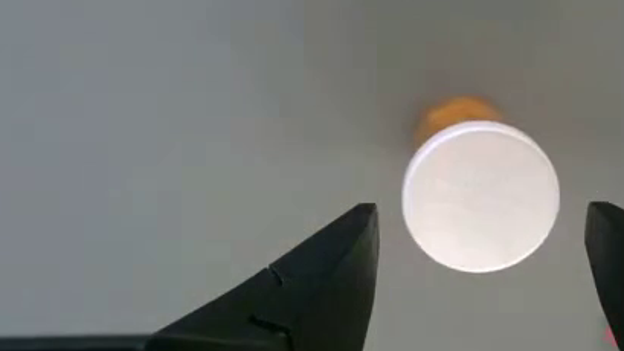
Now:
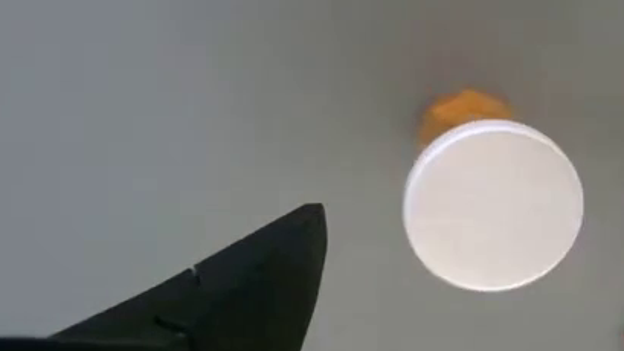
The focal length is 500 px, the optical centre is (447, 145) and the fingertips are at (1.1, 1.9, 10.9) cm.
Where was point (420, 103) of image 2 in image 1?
[415, 105]
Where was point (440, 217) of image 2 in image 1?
[434, 207]
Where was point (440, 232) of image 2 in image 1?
[435, 221]
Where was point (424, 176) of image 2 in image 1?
[419, 171]
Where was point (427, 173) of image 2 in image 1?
[422, 168]
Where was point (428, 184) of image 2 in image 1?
[423, 178]
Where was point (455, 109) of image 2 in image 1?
[448, 112]
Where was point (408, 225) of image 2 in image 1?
[406, 214]
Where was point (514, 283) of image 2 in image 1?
[498, 266]
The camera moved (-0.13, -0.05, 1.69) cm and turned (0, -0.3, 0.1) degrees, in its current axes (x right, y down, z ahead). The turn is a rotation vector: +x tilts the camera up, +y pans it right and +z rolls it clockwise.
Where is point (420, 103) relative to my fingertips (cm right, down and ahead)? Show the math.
Same point in image 1: (415, 105)
Lens distortion: small
Corrected for the turn = (415, 105) rotated by (0, 0.3, -0.1) degrees = (418, 105)
Shift in x = 418 - 420 = -2 px, too small to triangulate
Depth by eye ≈ 17.9 cm
Right of the camera = (x - centre x) * depth / focal length = (420 - 447) * 17.9 / 500 = -1.0 cm
Down from the camera = (y - centre y) * depth / focal length = (103 - 145) * 17.9 / 500 = -1.5 cm
From the fingertips = (right, down, depth) - fingertips = (-1.0, -1.5, 17.9) - (1.1, 1.9, 10.9) = (-2.1, -3.4, 7.0) cm
Between the fingers? no
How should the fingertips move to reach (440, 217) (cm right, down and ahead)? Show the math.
Same point in image 1: (434, 207)
Lens distortion: small
Corrected for the turn = (434, 207) rotated by (0, 0.3, -0.1) degrees = (437, 207)
Shift in y = 207 - 217 = -10 px
Pixels from centre = 207 - 145 = 62 px
Depth = (focal length * move down - pixels from centre * move ahead) / shift = (500 * (-0.05) - 62 * 1.69) / (-10) = (-25 - 104.78) / (-10) = -129.78 / (-10) = 13.0 cm
Right of the camera = (x - centre x) * depth / focal length = (440 - 447) * 13.0 / 500 = -0.2 cm
Down from the camera = (y - centre y) * depth / focal length = (217 - 145) * 13.0 / 500 = 1.9 cm
From the fingertips = (right, down, depth) - fingertips = (-0.2, 1.9, 13.0) - (1.1, 1.9, 10.9) = (-1.3, 0.0, 2.1) cm
Between the fingers? no
